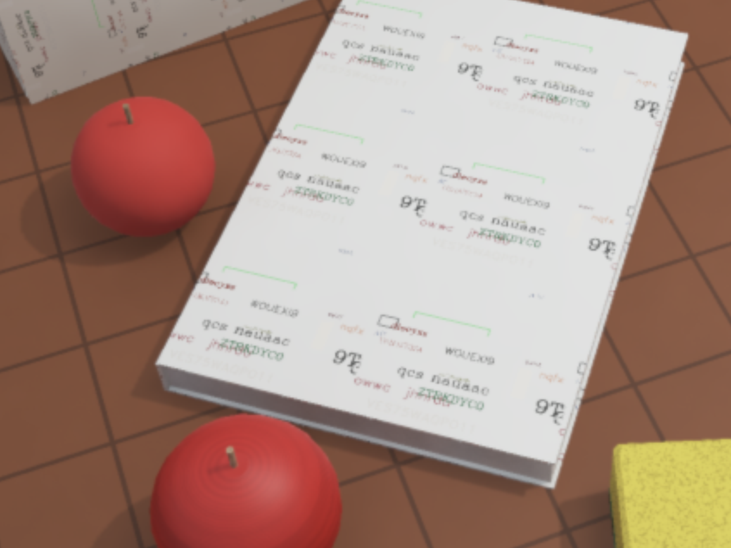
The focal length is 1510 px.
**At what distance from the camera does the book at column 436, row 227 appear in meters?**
0.638m

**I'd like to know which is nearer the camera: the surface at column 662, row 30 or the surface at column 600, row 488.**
the surface at column 600, row 488

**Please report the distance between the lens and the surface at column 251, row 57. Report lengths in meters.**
0.734m

